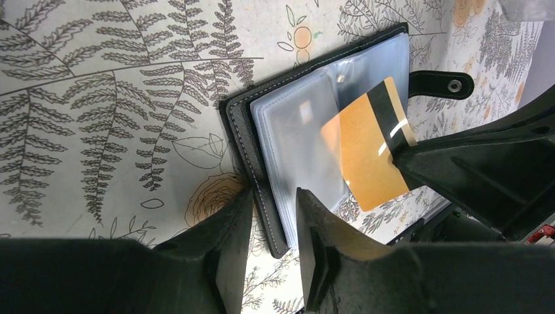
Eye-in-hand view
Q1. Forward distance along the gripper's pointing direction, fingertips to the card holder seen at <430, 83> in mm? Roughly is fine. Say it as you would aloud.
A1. one hundred three millimetres

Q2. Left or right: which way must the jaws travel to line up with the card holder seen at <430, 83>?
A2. right

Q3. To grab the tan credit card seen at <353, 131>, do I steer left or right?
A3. right

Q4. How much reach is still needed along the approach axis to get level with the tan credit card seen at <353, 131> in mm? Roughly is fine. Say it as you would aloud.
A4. forty-four millimetres

